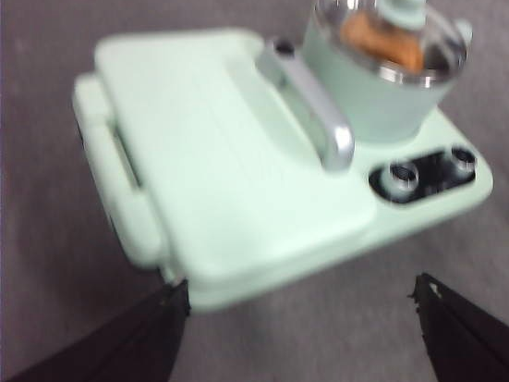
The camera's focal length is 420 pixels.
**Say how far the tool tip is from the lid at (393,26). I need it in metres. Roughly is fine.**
about 0.34 m

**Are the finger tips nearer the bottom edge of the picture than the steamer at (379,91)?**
yes

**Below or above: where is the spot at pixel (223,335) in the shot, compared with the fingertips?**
below

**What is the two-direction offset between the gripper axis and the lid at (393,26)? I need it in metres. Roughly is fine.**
right by 0.08 m and up by 0.07 m

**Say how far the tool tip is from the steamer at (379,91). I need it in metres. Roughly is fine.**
about 0.28 m

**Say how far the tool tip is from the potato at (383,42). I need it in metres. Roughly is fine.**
about 0.33 m

